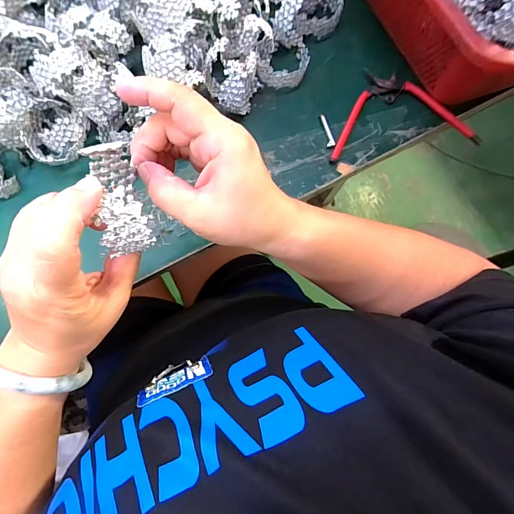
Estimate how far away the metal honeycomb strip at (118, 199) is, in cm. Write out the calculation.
Edges: (103, 143), (133, 253)
Real span across the line of sight ~ 6.8 cm
Apparent span = sqrt((133 - 103)**2 + (253 - 143)**2) = 114 px
Focal length ~ 330 px
Distance from the camera = focal length * real span / apparent span = 330 * 6.8 / 114 = 19.7 cm
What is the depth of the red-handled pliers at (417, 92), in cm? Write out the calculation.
Edges: (329, 159), (480, 139)
Real span across the line of sight ~ 17.4 cm
Apparent span = sqrt((480 - 329)**2 + (159 - 139)**2) = 152 px
Distance from the camera = focal length * real span / apparent span = 330 * 17.4 / 152 = 37.8 cm
